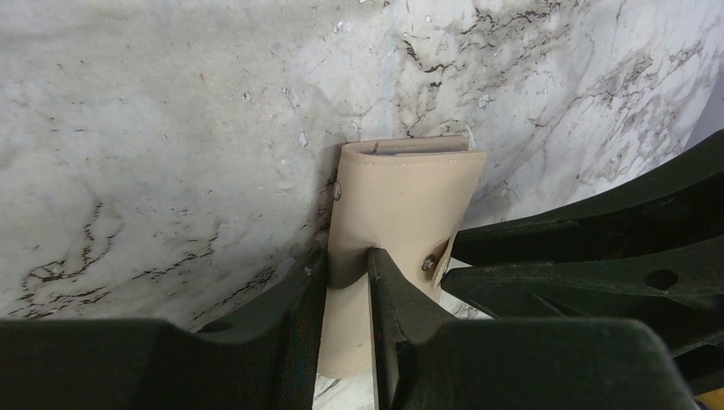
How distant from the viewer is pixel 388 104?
0.457ft

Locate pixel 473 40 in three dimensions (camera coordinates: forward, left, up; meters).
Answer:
(0.154, -0.045, 0.071)

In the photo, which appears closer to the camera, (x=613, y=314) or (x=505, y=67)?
(x=613, y=314)

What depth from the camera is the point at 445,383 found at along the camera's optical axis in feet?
0.108

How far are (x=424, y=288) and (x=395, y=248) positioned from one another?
3.6 centimetres

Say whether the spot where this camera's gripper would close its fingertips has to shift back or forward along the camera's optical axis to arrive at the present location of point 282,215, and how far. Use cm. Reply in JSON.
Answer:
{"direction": "back", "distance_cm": 1.9}

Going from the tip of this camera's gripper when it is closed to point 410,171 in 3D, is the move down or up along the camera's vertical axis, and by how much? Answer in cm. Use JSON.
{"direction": "up", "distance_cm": 3.3}

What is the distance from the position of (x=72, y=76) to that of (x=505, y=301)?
0.167m

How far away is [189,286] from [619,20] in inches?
11.23

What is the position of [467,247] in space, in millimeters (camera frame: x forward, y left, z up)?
(185, -51, -19)

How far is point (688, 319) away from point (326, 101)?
14.9 centimetres

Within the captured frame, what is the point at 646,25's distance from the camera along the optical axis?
0.262 metres

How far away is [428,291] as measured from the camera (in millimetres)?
181

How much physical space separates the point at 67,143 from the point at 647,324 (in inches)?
7.61

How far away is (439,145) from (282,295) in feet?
0.330

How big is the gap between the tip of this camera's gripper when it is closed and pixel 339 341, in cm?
4.4

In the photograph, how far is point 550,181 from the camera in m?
0.270

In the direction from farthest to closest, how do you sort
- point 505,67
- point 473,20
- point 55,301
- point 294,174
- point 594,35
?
point 594,35 > point 505,67 > point 473,20 > point 294,174 > point 55,301

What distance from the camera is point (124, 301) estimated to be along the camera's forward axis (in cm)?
10.7

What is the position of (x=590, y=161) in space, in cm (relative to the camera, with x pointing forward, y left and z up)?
(30.8, -18.9, 4.0)

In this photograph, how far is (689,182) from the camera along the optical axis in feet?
0.469

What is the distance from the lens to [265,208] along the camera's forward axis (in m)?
0.124

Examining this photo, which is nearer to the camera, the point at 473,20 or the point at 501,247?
the point at 473,20

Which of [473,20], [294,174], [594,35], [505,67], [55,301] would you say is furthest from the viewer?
[594,35]

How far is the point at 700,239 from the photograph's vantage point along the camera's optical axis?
15.3cm

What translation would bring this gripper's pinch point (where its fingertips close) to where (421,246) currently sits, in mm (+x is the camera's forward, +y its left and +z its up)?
(13, -32, 2)
